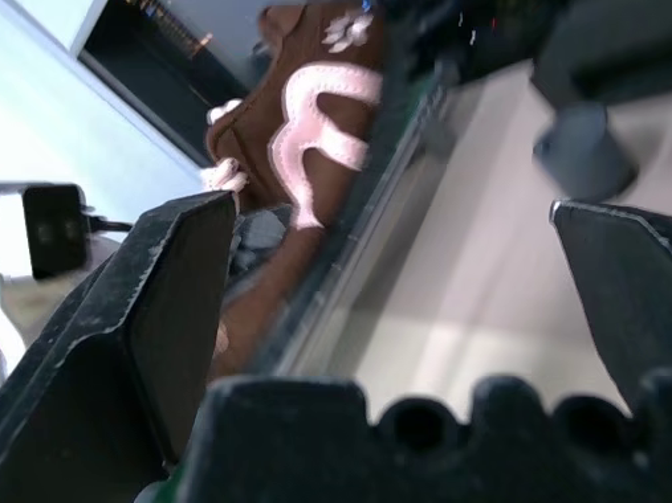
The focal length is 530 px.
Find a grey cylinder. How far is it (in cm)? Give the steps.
Pixel: (581, 152)
Edge pixels: (550, 174), (614, 139)
Size in pixels = sqrt((614 - 550)^2 + (174 - 139)^2) = 73 px
Real size: about 5.5 cm
Distance = focal length * real size / size in pixels = 530 * 5.5 / 73 = 39.9 cm
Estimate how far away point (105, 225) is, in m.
0.25
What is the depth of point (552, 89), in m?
0.50
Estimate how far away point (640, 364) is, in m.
0.08
